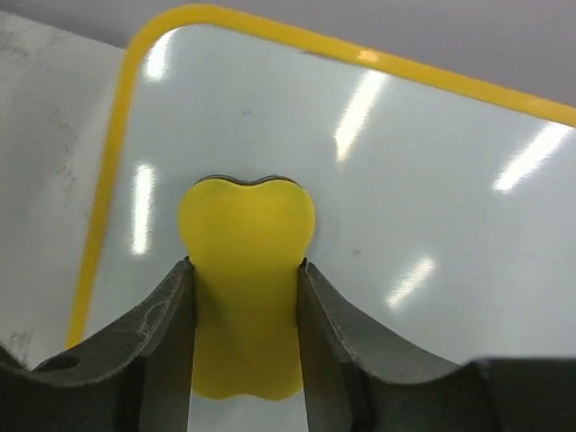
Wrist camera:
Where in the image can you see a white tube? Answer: I can't spot any white tube.
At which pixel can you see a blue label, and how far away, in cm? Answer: I can't see the blue label here.
Checking: how far is the yellow eraser at pixel <245, 220> from pixel <127, 290>? Answer: My estimate is 5.7 centimeters.
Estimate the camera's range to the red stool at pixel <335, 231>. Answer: I don't see any red stool in this image.
Point to the board, then give the depth in cm. Answer: <445, 220>, 16.2 centimeters
